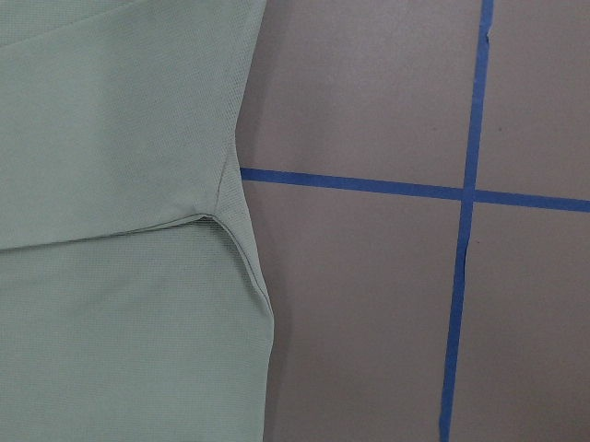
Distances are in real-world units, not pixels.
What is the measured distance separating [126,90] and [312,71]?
15.1cm

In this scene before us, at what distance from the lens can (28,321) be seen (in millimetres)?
343

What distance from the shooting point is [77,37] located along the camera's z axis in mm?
342

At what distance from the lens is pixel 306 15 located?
35.0 cm

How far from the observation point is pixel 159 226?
13.46 inches

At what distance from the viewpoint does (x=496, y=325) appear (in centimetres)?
35.5

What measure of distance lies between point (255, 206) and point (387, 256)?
4.57 inches

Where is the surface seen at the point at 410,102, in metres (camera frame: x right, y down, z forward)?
(0.094, -0.097, 0.352)

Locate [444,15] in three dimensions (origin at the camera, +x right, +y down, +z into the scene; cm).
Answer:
(12.3, -16.9, 35.2)

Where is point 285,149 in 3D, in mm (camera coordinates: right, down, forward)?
(-9, -57, 349)

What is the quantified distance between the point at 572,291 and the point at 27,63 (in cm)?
48.5

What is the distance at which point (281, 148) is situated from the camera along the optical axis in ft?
1.144

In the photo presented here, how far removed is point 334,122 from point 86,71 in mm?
204

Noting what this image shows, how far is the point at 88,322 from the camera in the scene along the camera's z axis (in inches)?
13.55

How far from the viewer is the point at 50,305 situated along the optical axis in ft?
1.126

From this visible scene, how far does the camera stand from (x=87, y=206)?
34.2 cm

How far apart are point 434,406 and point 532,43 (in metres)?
0.313

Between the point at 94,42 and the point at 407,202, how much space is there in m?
0.284
